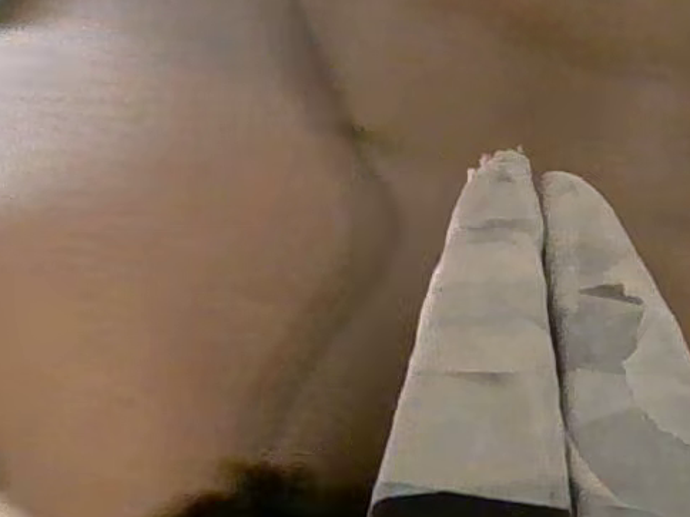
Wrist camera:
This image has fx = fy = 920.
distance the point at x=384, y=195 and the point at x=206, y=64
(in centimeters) 19.7 centimeters.
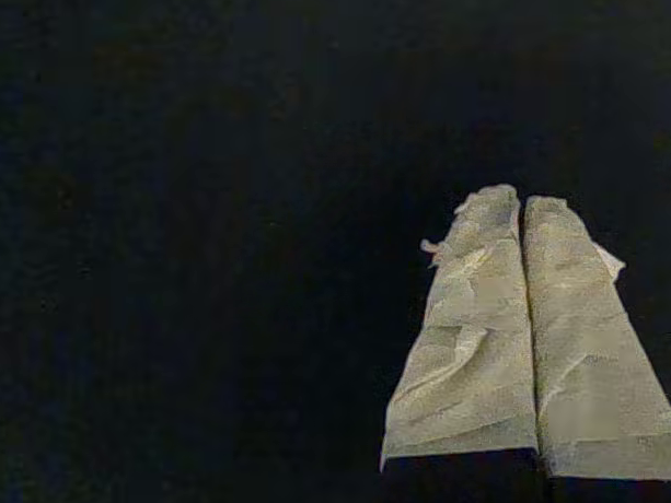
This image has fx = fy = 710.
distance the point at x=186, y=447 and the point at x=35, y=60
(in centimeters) 13.2 centimeters.
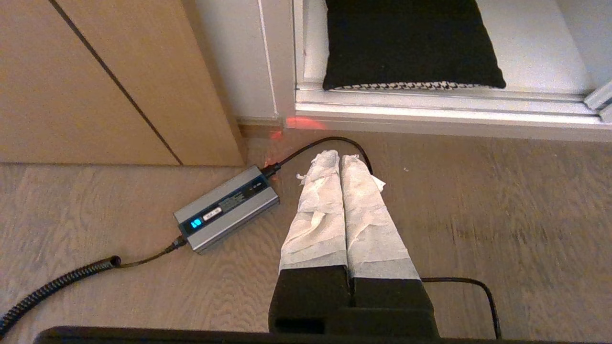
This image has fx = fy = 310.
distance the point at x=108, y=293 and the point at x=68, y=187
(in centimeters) 30.6 centimeters.
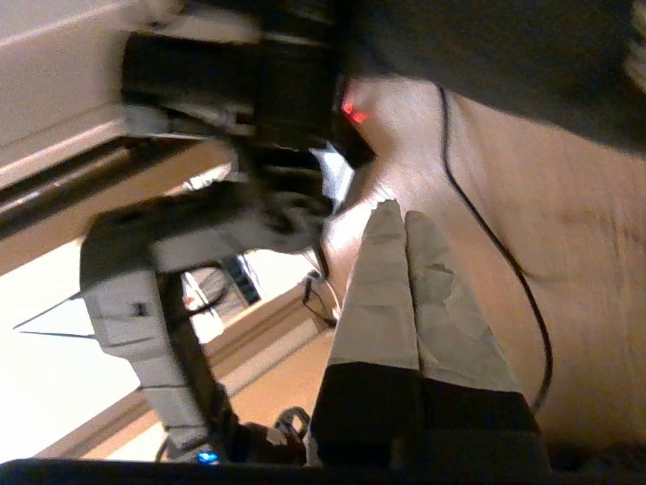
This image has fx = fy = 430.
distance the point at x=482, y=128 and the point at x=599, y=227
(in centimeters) 16.7 centimeters.
